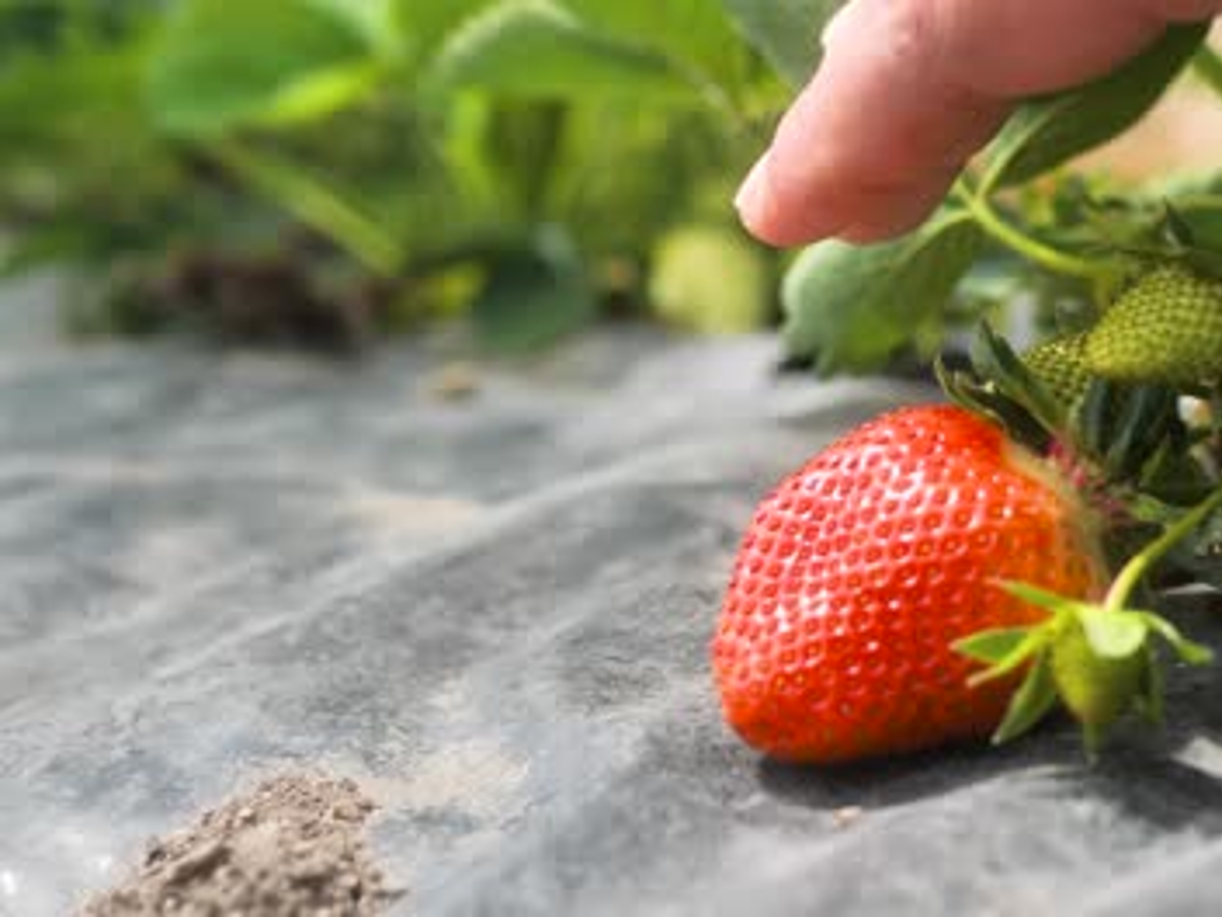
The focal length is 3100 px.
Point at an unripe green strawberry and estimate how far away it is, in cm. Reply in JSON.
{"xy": [1171, 331], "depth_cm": 32.9}
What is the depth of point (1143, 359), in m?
0.33
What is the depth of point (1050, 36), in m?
0.33
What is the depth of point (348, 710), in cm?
37.0
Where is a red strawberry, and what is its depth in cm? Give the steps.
Pixel: (890, 588)
Edge pixels: (737, 731), (1032, 456)
Size in the image = sqrt((1032 - 737)**2 + (731 - 456)**2) = 403 px
True size ~ 4.2 cm
Depth = focal length * true size / size in the image = 3100 * 4.2 / 403 = 32.3 cm
